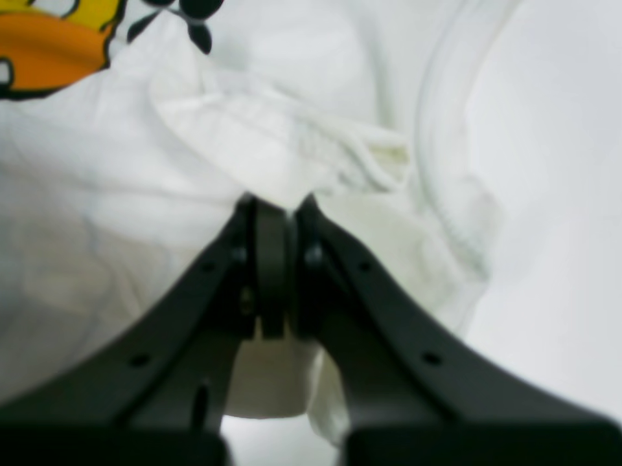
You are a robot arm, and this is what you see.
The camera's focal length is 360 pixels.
Operator: Figure out whether the spot at pixel 56,399 or the spot at pixel 523,137 is nearer the camera.
Robot: The spot at pixel 56,399.
Operator: the camera and the spot at pixel 420,413 more than 2.7 inches apart? (Y/N)
Robot: N.
Operator: How far back from the spot at pixel 425,385 is the spot at pixel 550,154 along the optical axis?
Robot: About 6.9 inches.
